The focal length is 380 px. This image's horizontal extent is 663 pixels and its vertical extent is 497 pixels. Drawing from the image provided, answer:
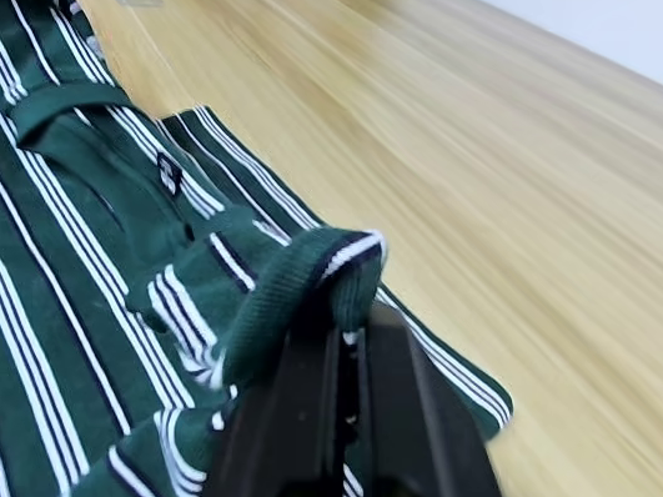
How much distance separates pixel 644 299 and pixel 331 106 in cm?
29.6

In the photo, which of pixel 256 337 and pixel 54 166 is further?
pixel 54 166

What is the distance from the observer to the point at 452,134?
36.3 centimetres

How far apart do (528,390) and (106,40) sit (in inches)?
18.77

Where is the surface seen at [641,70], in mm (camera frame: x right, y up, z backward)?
(450, 258, -540)

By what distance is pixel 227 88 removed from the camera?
14.43 inches

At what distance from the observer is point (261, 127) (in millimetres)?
324

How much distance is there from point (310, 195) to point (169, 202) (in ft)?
0.293

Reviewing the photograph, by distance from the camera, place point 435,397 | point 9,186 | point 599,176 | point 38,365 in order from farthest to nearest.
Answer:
point 599,176, point 9,186, point 38,365, point 435,397

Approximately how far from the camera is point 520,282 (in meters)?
0.229

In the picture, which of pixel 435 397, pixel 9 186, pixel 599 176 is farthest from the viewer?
pixel 599 176

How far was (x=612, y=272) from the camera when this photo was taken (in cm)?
24.6

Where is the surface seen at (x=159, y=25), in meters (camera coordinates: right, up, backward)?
(-0.191, 0.247, -0.449)

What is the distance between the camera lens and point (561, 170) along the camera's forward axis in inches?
13.35

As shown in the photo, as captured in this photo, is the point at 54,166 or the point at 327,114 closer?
the point at 54,166

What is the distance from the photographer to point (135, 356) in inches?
6.35

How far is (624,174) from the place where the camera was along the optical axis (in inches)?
13.69

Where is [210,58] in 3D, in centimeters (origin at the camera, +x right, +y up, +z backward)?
(-12.3, 19.4, -40.8)

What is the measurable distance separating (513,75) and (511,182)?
0.263 metres

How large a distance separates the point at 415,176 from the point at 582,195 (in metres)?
0.147

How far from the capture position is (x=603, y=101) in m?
0.461

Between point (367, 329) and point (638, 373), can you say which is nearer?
point (367, 329)

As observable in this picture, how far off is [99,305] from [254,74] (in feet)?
0.981
